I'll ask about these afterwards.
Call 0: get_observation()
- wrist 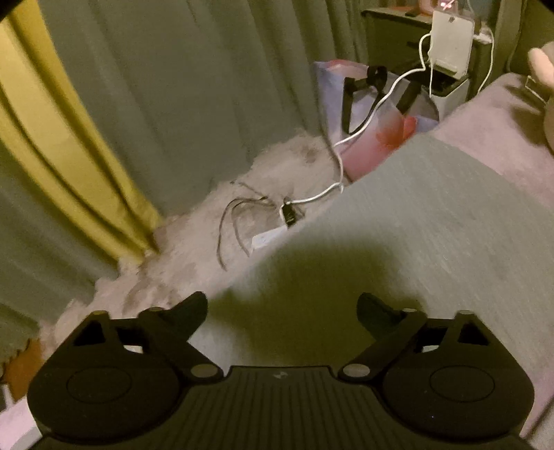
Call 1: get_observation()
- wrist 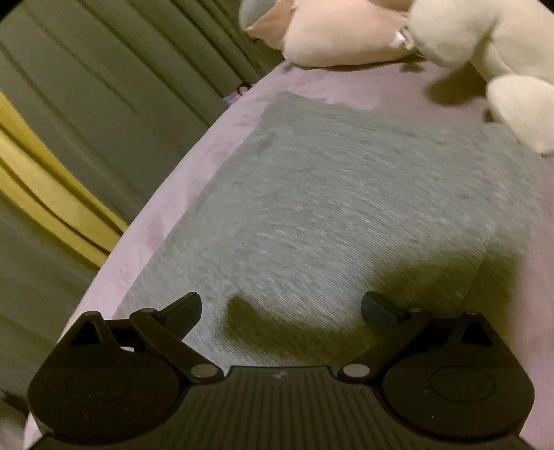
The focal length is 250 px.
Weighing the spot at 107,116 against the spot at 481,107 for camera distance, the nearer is the spot at 481,107.
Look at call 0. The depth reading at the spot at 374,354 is six centimetres.
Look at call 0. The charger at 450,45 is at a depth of fifty-one centimetres.
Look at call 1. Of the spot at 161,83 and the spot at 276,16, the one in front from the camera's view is the spot at 276,16.
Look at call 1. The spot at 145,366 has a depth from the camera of five centimetres.
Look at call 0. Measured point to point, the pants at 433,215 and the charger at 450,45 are seventy-six centimetres apart.
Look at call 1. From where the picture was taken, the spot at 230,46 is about ninety-three centimetres away.
